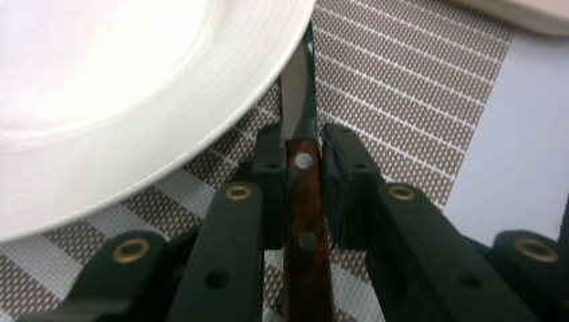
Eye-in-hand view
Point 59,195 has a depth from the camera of 3 inches.
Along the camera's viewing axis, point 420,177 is 4 inches out.
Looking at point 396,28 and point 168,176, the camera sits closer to point 168,176.
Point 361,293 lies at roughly 4 inches from the camera.
